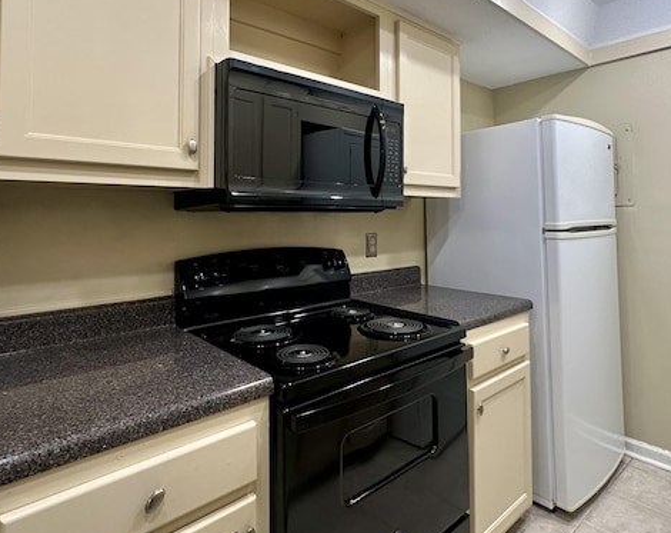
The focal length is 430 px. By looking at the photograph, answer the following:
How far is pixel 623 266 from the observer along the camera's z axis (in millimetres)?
2374

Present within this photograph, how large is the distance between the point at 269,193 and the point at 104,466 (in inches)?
31.1

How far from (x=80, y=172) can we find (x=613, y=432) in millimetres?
2530

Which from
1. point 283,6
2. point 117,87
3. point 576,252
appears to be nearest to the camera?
point 117,87

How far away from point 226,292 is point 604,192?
1831 millimetres

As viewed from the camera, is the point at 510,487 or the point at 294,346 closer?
the point at 294,346

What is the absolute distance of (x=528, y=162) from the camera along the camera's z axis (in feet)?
6.15

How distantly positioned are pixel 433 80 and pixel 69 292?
1605mm

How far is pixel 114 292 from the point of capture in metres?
1.30

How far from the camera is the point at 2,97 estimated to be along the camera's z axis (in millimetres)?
860

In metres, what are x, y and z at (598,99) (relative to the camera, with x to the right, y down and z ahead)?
(1.42, -0.91, 2.38)

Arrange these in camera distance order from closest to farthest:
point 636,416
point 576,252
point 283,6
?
point 283,6 → point 576,252 → point 636,416

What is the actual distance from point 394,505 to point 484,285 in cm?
117

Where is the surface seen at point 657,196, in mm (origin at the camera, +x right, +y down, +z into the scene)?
(1609, -356, 2248)

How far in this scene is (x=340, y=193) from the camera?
1456 mm

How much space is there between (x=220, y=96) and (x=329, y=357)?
0.77 m

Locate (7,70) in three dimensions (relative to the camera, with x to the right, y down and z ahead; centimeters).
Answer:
(-70, -42, 86)

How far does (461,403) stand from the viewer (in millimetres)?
1411

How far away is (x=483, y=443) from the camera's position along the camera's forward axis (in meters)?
1.58

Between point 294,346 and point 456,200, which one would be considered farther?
point 456,200

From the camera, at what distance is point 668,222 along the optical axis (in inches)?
87.5

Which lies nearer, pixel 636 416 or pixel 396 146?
pixel 396 146

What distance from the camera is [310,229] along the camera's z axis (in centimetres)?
182
